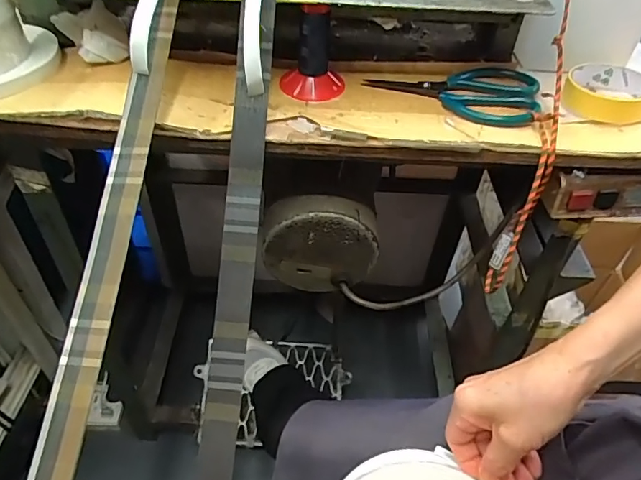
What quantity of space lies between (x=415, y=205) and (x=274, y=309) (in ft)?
1.587

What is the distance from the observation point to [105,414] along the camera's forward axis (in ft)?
3.360

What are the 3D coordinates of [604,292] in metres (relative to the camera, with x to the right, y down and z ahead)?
(0.652, 0.119, 1.101)

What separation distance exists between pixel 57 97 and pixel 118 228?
0.569ft

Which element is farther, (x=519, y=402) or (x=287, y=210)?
(x=287, y=210)

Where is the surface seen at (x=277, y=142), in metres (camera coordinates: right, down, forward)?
(-0.041, -0.091, 0.448)

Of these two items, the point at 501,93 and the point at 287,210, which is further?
the point at 287,210

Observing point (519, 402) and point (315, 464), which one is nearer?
point (519, 402)

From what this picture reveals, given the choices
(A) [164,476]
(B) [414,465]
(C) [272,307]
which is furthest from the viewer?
(C) [272,307]

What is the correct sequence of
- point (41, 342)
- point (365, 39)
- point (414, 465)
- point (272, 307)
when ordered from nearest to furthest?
1. point (414, 465)
2. point (365, 39)
3. point (41, 342)
4. point (272, 307)

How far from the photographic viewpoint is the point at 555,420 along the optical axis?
30.7 centimetres

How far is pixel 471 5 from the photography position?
443 millimetres

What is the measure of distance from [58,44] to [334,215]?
360 millimetres

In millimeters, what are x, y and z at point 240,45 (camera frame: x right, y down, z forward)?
(-73, -178, 440)

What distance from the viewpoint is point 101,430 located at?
1026 mm

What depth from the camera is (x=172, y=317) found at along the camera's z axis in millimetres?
1185

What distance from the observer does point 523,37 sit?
0.519 m

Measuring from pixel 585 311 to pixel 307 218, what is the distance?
0.894 metres

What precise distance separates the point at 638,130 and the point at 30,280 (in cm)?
91.2

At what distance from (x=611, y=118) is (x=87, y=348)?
1.654 ft

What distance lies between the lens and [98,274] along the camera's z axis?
0.363 metres

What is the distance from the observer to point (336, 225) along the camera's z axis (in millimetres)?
539

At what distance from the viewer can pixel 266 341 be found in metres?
1.022
